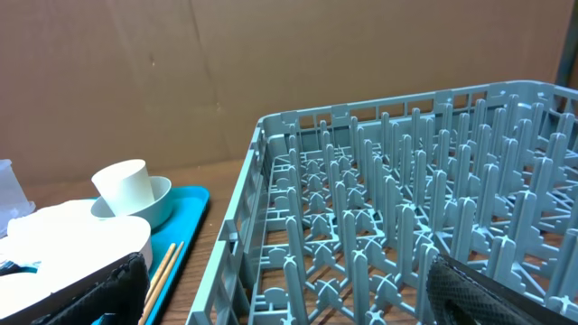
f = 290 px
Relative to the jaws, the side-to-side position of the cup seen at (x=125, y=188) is 23.8 centimetres to the left.
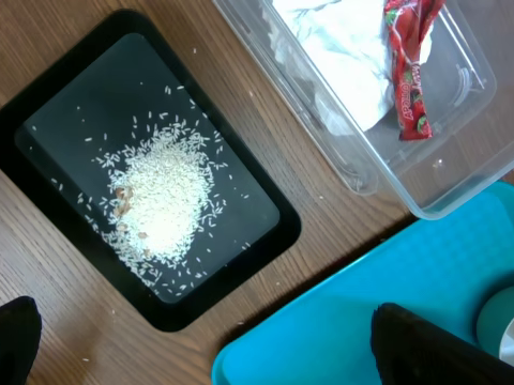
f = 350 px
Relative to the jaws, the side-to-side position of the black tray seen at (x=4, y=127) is 20.0 centimetres to the left.
